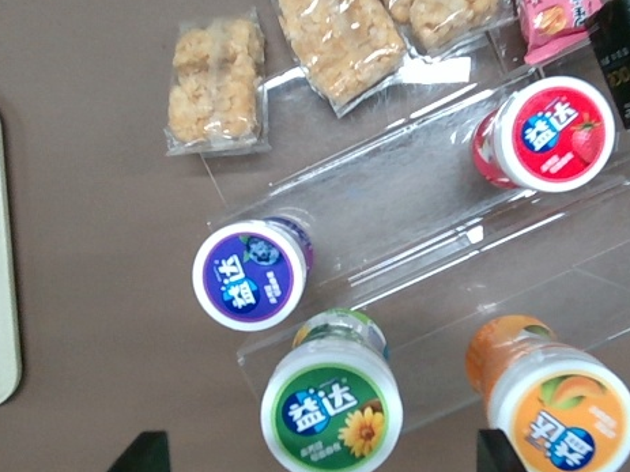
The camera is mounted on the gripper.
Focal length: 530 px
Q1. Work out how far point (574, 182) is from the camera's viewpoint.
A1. I'd estimate 24.2 cm.

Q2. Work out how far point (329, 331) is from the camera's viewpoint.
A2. I'd estimate 23.8 cm.

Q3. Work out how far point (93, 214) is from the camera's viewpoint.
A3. I'd estimate 44.5 cm.

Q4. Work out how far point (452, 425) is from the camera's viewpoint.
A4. I'd estimate 42.4 cm.

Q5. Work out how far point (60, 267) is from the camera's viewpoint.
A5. I'd estimate 45.0 cm.

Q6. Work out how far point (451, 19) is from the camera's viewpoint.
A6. I'd estimate 34.8 cm.

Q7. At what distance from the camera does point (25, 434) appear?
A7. The depth is 46.3 cm.

